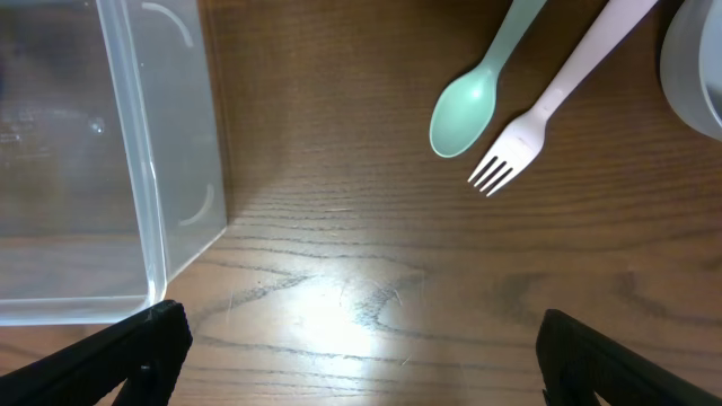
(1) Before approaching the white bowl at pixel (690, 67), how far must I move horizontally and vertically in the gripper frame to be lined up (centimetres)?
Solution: Right: 17.0 cm / up: 5.7 cm.
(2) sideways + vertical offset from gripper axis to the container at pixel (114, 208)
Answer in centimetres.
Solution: Left: 17.6 cm / down: 4.2 cm.
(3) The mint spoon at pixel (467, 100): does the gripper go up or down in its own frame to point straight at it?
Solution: Up.
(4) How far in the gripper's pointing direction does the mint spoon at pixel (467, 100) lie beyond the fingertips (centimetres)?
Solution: 15.4 cm.
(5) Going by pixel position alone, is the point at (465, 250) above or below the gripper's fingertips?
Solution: Above.
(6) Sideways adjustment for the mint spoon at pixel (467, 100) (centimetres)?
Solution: Right: 6.5 cm.
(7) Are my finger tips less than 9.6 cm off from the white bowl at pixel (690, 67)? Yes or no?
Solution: No.
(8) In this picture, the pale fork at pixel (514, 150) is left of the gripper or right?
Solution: Right.
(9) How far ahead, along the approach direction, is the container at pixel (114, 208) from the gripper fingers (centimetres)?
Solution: 16.3 cm.
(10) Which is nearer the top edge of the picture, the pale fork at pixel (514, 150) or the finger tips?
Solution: The pale fork at pixel (514, 150).
